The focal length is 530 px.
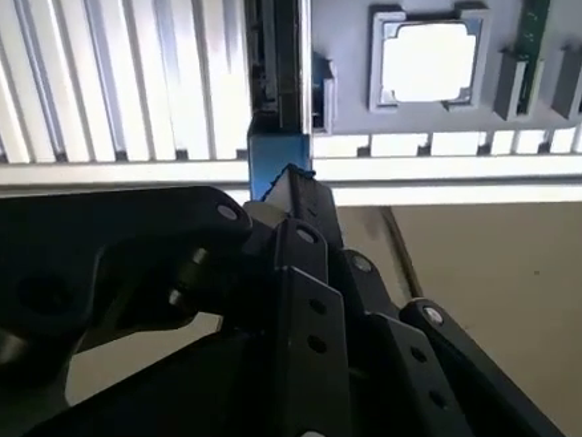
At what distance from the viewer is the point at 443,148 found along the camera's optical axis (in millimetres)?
344

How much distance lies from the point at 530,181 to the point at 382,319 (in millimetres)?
292

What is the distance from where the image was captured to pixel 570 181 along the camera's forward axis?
352mm

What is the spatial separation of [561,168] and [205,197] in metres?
0.31

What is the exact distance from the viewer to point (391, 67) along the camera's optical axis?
11.69 inches

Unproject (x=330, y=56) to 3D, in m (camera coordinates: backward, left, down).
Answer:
(-0.304, -0.023, -0.093)

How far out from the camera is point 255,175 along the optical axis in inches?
6.87

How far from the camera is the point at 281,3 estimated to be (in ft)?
0.49

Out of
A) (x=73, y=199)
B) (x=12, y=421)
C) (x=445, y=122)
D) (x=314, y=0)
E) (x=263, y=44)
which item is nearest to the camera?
(x=12, y=421)

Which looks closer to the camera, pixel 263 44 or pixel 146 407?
pixel 146 407

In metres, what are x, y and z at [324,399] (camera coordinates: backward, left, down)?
(-0.075, -0.005, 0.026)

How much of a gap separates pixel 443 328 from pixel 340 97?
0.737ft

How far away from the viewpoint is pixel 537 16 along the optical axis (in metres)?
0.29

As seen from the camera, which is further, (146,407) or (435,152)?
(435,152)

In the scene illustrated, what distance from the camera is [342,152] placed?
346 mm

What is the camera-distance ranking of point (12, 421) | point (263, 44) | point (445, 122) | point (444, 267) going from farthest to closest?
point (444, 267), point (445, 122), point (263, 44), point (12, 421)

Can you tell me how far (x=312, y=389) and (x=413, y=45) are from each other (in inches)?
10.09

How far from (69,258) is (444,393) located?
0.06 meters

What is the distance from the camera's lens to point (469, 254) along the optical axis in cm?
134.8

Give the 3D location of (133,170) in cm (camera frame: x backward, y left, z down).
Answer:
(-35.1, 10.5, -3.2)

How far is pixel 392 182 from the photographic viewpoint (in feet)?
1.18

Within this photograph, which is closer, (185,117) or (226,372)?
(226,372)

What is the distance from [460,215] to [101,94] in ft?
3.63
